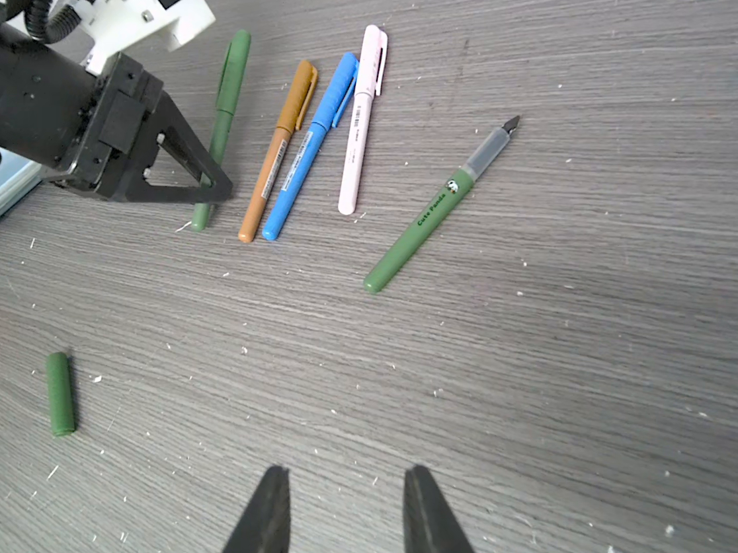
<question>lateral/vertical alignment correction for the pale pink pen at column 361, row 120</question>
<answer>0.2 centimeters to the right and 1.9 centimeters up</answer>
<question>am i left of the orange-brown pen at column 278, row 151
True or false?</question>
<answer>false</answer>
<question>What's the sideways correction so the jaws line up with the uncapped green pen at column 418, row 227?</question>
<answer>3.4 centimeters to the right</answer>
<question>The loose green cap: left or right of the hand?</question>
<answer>left</answer>
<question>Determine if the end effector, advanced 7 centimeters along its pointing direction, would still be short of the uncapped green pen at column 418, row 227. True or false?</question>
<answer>true</answer>
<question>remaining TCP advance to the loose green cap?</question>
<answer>16.2 centimeters</answer>
